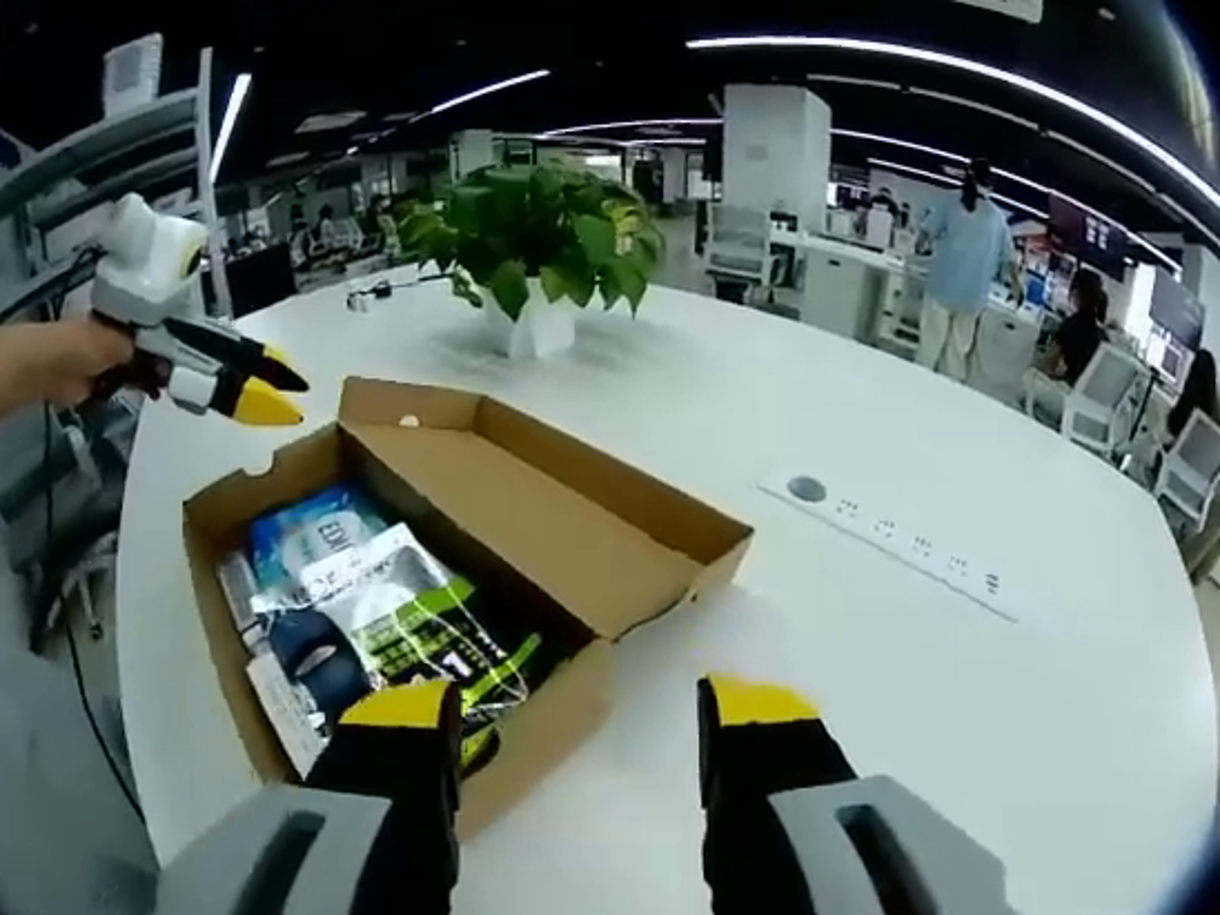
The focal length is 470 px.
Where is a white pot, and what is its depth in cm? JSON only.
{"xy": [542, 330], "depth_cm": 66.5}
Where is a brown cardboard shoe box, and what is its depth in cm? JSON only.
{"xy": [591, 546], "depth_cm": 29.4}
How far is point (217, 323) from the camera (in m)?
0.26
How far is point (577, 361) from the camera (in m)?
0.67
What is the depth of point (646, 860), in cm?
17.2
